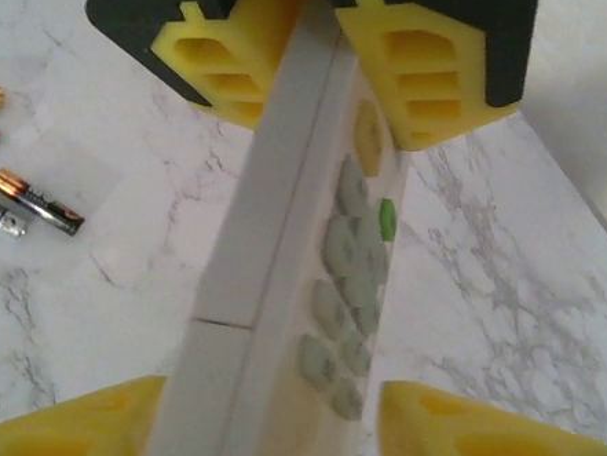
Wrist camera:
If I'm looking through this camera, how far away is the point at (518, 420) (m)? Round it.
~0.08 m
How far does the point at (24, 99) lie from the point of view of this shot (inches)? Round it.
~10 in
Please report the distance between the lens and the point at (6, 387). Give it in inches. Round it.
~8 in
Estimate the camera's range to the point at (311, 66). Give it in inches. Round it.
~3 in
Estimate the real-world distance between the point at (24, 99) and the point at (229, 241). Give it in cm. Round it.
~24 cm
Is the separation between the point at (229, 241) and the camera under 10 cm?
yes
